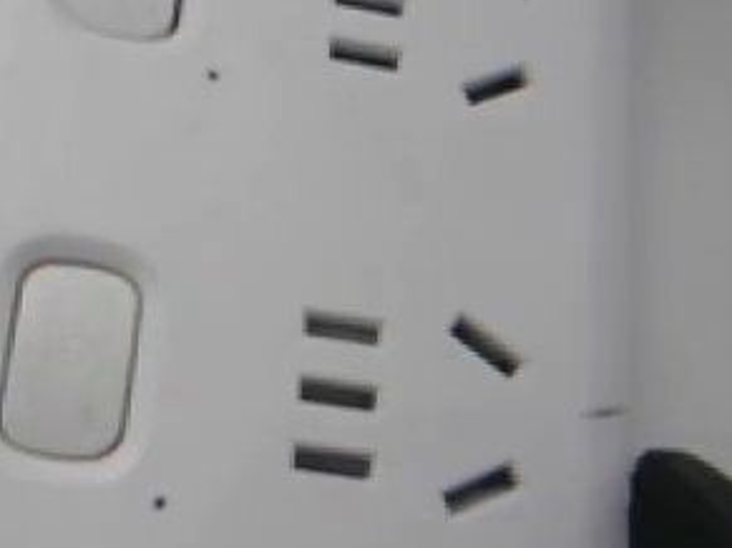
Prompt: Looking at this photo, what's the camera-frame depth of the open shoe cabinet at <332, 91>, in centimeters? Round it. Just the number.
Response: Not in view

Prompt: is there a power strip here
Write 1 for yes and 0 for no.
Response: 1

